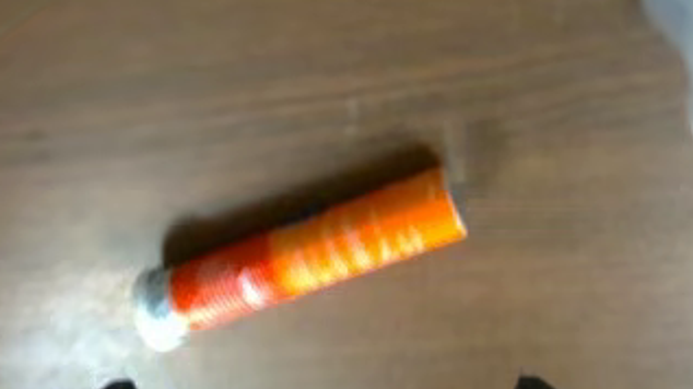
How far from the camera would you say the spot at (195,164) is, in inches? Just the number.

11.8

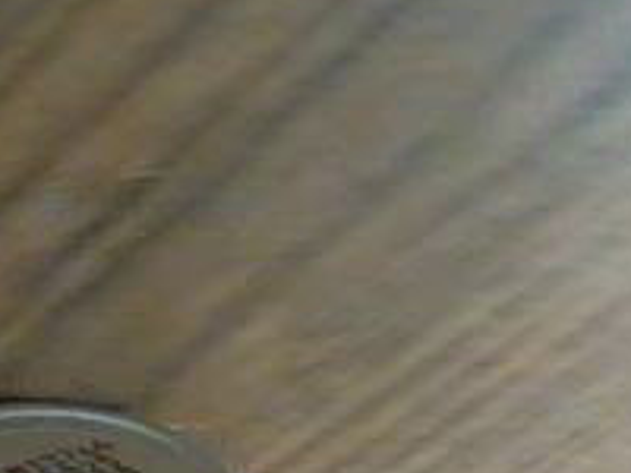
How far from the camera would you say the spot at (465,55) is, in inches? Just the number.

3.4

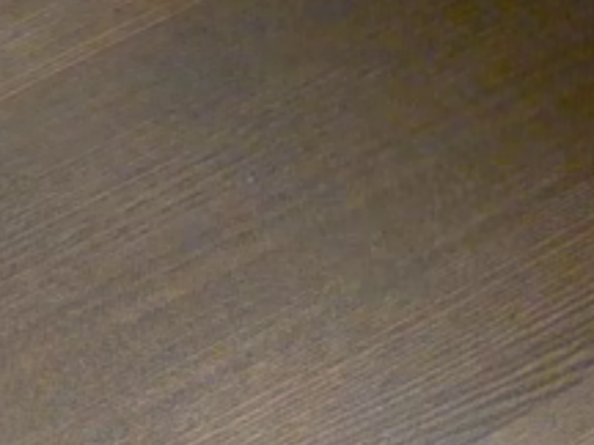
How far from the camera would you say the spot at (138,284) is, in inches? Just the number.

17.7

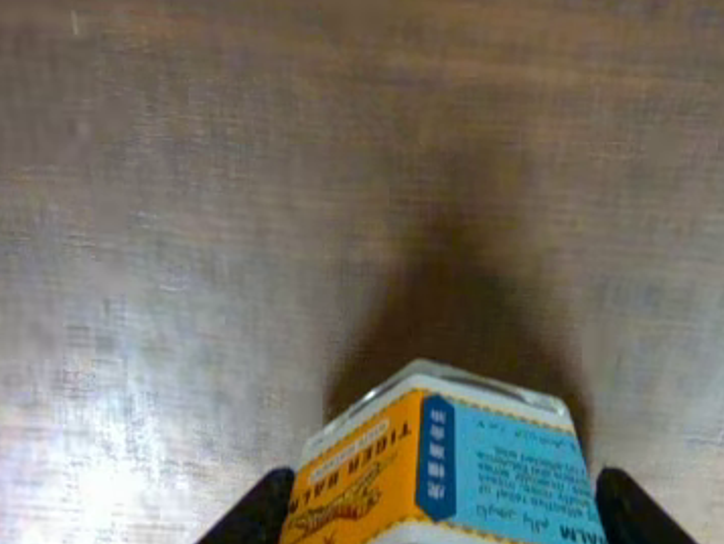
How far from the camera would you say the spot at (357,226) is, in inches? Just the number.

3.5

